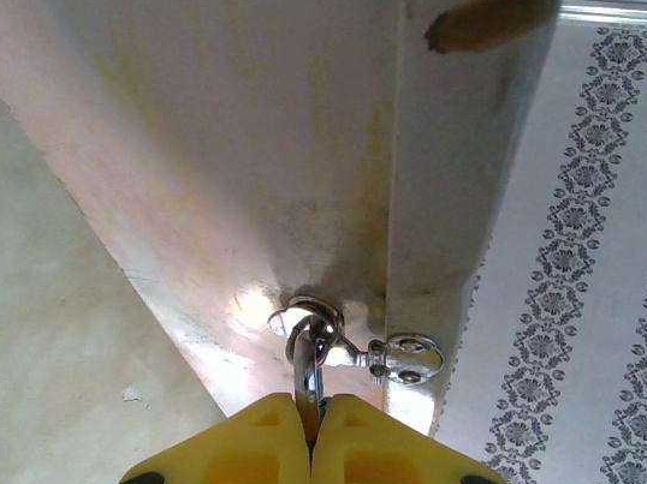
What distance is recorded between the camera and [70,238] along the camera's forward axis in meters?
0.12

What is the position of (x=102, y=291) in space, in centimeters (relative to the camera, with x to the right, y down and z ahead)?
(-6.6, 1.5, 13.9)

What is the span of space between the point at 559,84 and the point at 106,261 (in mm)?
716

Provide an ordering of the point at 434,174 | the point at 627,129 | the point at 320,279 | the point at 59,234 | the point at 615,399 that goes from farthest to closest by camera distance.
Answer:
the point at 627,129
the point at 615,399
the point at 59,234
the point at 320,279
the point at 434,174

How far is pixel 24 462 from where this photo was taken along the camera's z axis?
12.6 centimetres

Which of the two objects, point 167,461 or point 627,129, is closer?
point 167,461

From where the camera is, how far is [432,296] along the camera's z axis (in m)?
0.08

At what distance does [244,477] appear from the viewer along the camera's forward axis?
71 mm

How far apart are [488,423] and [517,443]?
42 millimetres

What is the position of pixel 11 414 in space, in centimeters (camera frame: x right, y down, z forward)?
(-8.1, 4.5, 11.8)

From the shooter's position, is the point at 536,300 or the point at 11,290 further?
the point at 536,300

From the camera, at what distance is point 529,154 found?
0.68 meters

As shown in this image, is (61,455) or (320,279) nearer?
(320,279)

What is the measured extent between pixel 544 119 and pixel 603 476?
0.48 meters

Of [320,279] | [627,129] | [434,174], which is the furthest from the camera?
[627,129]

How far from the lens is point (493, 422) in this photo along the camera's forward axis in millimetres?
634

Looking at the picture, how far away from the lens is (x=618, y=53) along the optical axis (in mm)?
669

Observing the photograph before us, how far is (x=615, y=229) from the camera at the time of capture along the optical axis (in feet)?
2.08

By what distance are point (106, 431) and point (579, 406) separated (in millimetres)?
624

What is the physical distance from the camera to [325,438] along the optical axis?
0.07 meters

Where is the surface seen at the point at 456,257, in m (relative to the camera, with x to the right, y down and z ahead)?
(0.021, 0.002, 0.075)

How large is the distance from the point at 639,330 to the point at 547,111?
0.32 m

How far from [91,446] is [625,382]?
65.1 centimetres
